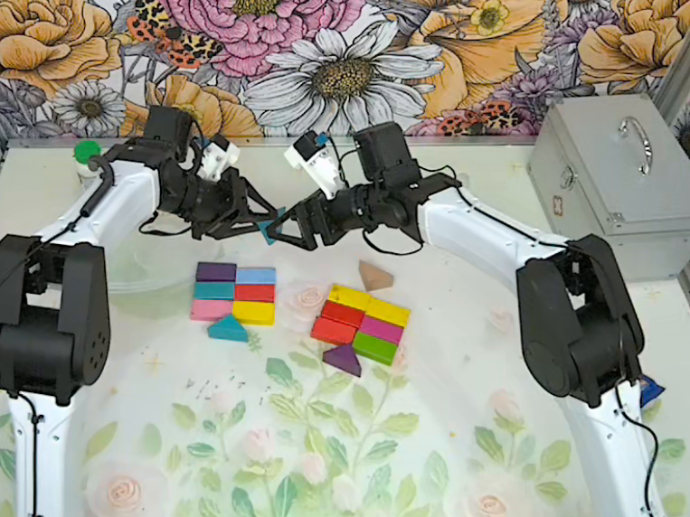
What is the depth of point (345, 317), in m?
1.001
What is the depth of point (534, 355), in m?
0.637
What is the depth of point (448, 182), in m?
0.801
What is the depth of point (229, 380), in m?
0.952
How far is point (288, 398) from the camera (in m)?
0.929
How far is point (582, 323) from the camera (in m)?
0.607
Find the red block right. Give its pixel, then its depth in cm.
(350, 316), 99.8 cm
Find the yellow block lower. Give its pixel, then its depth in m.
(252, 313), 0.999 m
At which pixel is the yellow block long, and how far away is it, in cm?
(355, 298), 102.4 cm
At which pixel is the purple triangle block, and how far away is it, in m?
(344, 356), 0.945 m
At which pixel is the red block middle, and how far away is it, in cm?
(323, 328), 98.9 cm
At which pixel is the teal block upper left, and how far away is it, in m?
(229, 327), 0.987 m
